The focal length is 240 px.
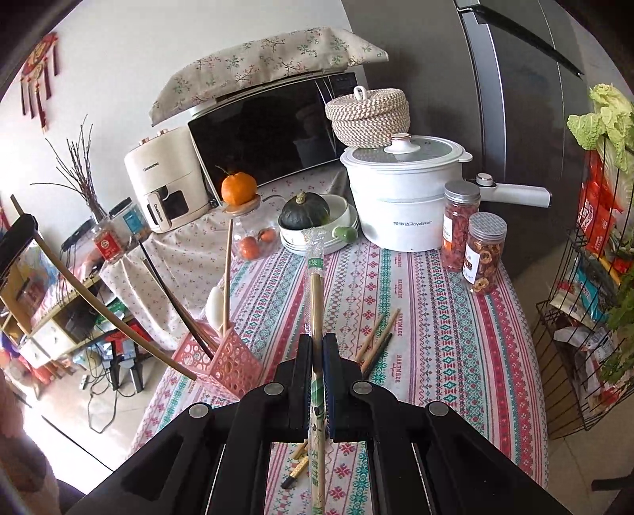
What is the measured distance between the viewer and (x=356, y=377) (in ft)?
0.298

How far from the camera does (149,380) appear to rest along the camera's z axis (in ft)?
2.404

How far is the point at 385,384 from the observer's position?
27.3 cm

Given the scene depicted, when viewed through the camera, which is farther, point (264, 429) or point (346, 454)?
point (346, 454)

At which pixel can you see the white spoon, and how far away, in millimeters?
[216,307], 273 millimeters

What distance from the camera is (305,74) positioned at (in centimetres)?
43.9

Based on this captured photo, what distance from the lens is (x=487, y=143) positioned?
0.389m

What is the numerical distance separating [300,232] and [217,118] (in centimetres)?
35.9

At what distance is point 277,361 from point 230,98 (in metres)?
0.571

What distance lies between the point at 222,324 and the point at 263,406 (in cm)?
22.9

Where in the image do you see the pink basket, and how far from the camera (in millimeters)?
(232, 363), 275 millimeters

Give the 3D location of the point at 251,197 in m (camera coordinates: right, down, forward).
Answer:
(-0.146, -0.177, 0.496)

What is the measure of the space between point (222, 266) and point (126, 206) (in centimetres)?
39.5

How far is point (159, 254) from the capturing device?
0.645 metres

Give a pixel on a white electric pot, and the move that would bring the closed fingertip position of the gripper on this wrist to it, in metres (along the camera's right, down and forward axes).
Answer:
(400,197), offset (0.126, -0.162, 0.221)

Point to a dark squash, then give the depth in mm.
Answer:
(302,211), 457 mm

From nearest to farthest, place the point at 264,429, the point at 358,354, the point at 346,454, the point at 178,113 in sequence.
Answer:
1. the point at 264,429
2. the point at 346,454
3. the point at 358,354
4. the point at 178,113

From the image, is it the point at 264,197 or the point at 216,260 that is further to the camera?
the point at 216,260

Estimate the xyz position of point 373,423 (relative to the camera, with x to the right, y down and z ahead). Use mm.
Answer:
(16, 44, 63)

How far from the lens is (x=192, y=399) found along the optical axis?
311 mm

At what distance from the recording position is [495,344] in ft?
0.841
